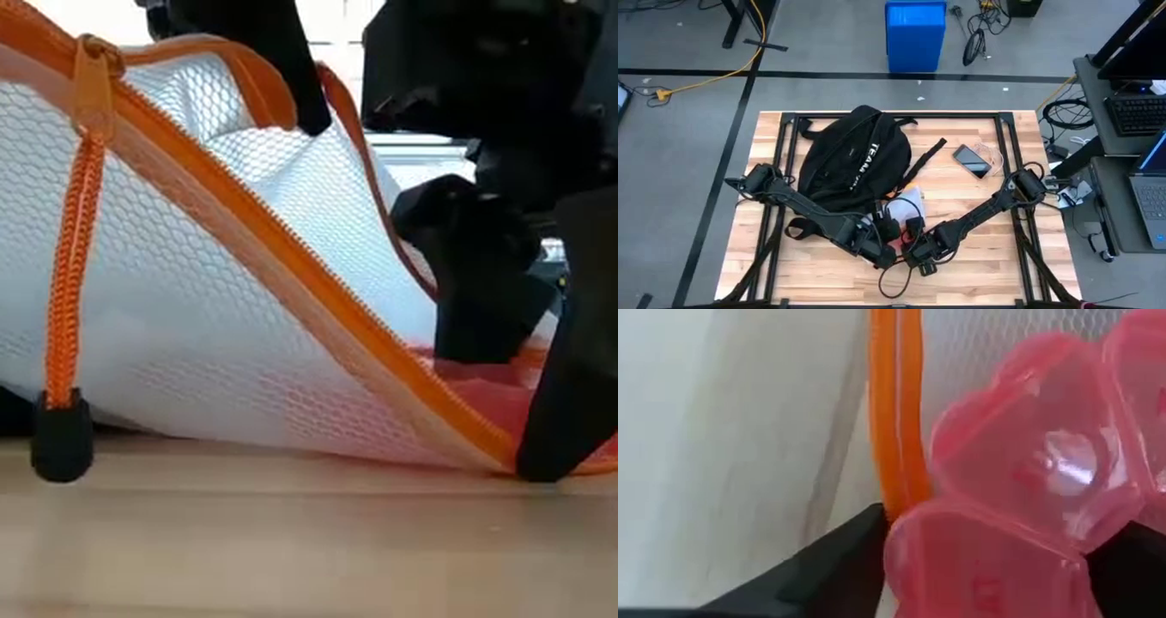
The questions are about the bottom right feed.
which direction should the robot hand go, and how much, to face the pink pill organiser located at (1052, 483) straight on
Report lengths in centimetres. Right 1.2cm / up 1.9cm
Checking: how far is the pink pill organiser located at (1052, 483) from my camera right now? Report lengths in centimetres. 8.4cm
